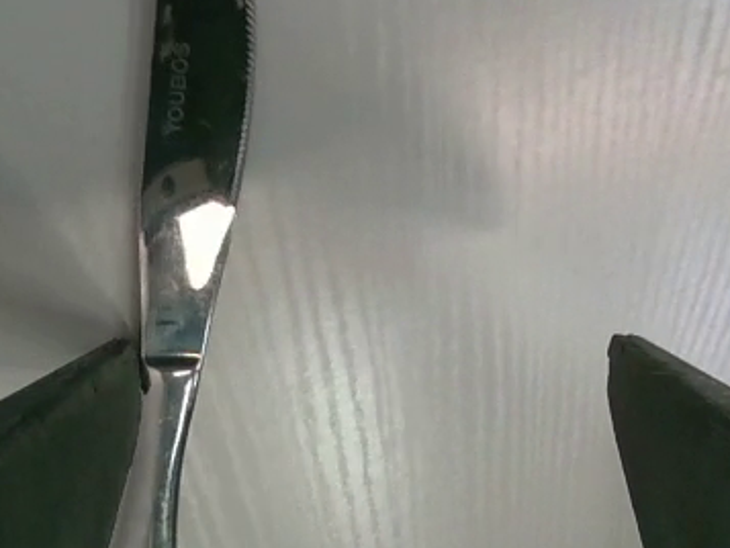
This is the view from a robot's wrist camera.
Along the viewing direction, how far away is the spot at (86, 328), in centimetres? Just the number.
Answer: 14.7
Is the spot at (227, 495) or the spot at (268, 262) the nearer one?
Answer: spot at (268, 262)
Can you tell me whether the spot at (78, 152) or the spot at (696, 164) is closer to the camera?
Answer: spot at (78, 152)
